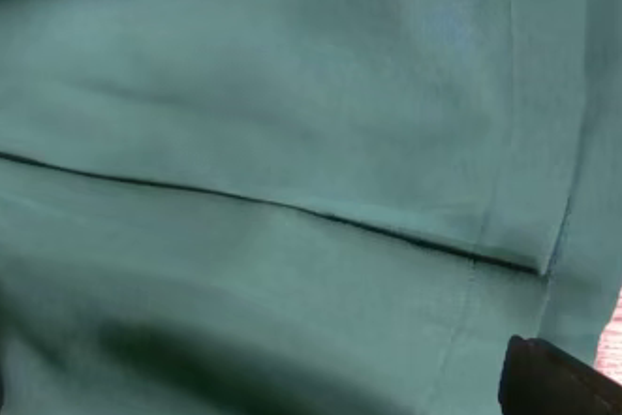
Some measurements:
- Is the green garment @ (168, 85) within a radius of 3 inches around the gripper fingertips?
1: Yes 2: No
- 2
